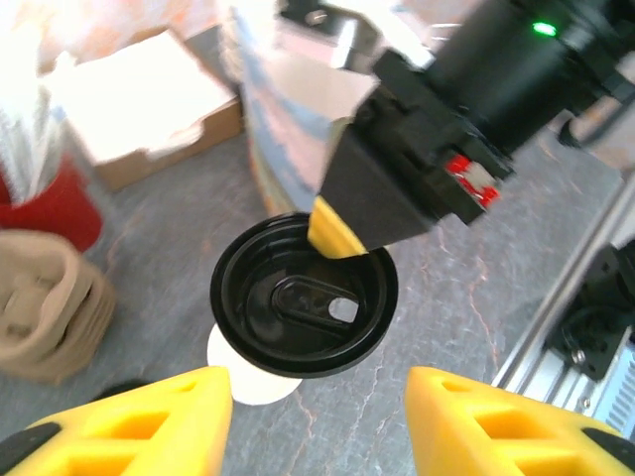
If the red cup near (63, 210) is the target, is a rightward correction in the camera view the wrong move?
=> yes
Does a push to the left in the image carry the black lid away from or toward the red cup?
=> toward
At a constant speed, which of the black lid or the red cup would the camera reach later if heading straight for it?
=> the red cup
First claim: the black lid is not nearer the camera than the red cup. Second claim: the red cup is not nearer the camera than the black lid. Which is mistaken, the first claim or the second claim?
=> the first claim
